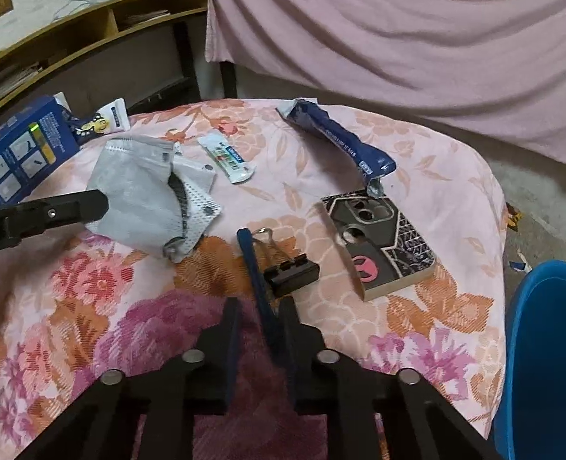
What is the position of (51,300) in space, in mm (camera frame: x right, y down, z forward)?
(-136, 42, 110)

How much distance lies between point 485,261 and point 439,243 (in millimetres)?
35

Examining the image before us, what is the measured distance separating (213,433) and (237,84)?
1.383 meters

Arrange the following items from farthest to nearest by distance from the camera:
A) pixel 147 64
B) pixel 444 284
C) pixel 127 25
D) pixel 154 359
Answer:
pixel 147 64 → pixel 127 25 → pixel 444 284 → pixel 154 359

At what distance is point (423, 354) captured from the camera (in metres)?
0.102

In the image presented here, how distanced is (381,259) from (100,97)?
4.275 ft

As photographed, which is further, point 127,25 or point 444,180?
point 127,25

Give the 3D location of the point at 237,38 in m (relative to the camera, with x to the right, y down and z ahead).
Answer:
(-0.158, -0.771, 0.865)

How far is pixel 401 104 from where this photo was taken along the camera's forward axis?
785 mm

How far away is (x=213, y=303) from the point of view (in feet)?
0.389

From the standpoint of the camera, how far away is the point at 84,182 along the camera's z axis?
0.180 metres

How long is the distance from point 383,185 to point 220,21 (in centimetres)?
108.0

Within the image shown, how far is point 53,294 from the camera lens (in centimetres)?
11.3

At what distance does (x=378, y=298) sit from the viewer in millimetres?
124

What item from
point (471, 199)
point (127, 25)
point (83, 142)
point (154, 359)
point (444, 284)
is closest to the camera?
point (154, 359)

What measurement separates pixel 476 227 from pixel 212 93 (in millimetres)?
1463

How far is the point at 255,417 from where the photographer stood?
85 mm

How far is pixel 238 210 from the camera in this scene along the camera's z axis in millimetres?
170

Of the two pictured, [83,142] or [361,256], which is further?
[83,142]

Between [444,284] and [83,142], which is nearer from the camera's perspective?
[444,284]

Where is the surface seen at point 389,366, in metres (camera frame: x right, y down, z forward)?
(0.048, 0.059, 0.100)

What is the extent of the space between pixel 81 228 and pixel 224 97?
134.3 centimetres

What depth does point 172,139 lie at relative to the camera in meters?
0.232
